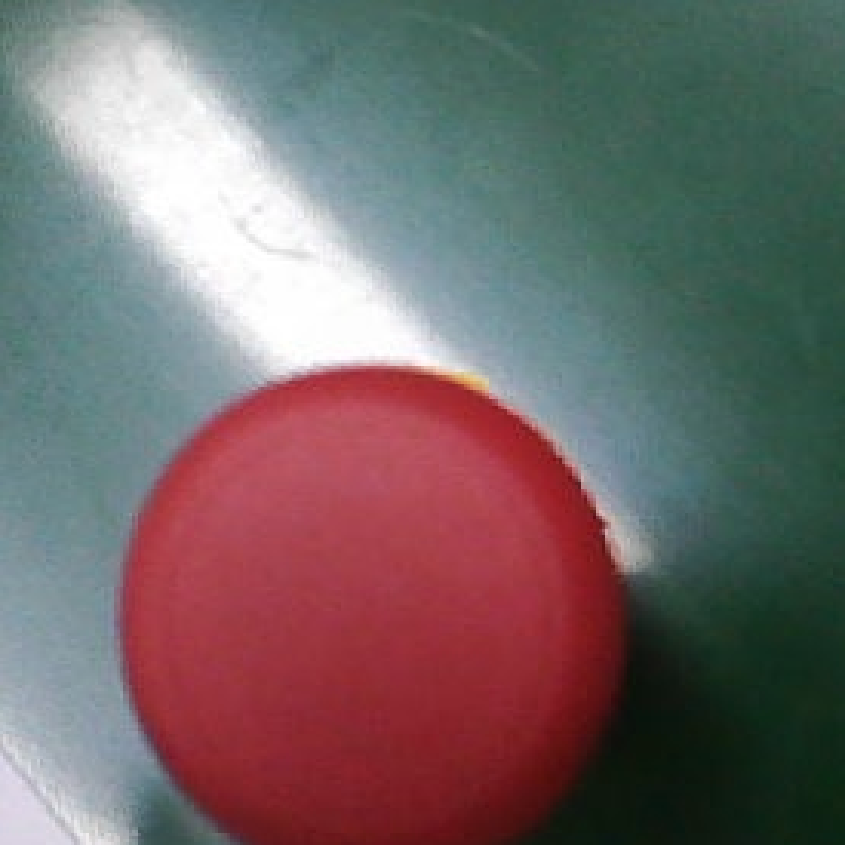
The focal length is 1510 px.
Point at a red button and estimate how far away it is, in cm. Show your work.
Position in the image: (373, 597)
Edge pixels: (121, 625), (622, 625)
Span in the image = 622 - 121 = 501 px
Real span ≈ 3.8 cm
Distance from the camera = focal length * real span / span in the image = 1510 * 3.8 / 501 = 11.5 cm
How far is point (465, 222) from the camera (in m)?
0.19
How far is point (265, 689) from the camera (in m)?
0.11
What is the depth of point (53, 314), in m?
0.19
